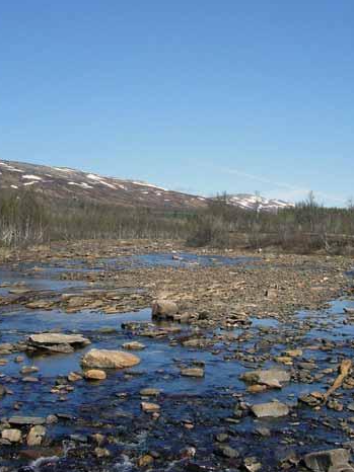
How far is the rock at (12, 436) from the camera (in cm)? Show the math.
Edges: (0, 435), (22, 435)
Real size ≈ 35.7 cm
Size in pixels = 22 − 0 = 22 px
Focal length ≈ 520 px
Depth = focal length × real size ÷ size in pixels = 520 × 35.7 ÷ 22 = 843.8 cm
